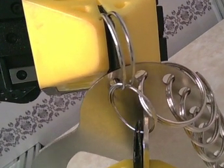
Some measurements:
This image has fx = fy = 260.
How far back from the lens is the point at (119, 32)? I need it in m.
0.080 m
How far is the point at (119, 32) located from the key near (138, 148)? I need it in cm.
3.6 cm
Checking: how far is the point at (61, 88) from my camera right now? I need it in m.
0.101 m
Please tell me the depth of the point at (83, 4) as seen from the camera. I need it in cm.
8.8 cm
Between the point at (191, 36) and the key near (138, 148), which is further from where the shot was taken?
the point at (191, 36)
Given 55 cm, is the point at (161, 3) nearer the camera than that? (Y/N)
N
